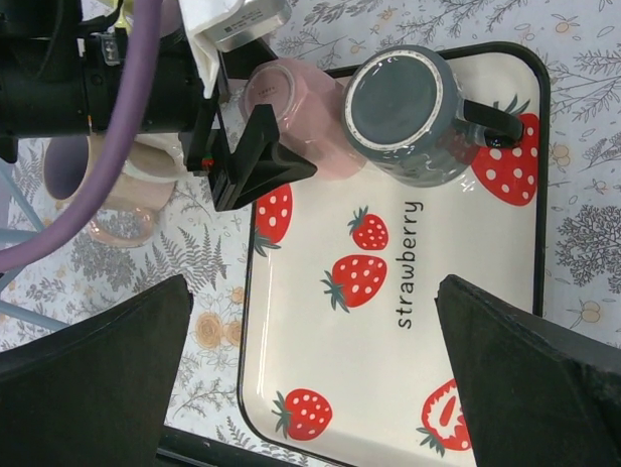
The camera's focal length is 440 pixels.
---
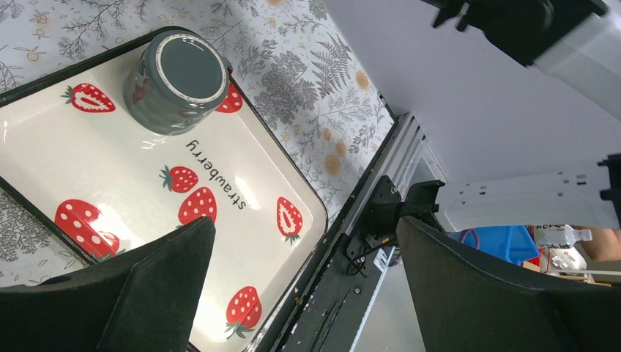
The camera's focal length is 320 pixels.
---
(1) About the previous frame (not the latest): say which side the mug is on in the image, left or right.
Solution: right
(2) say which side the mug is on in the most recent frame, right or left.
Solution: left
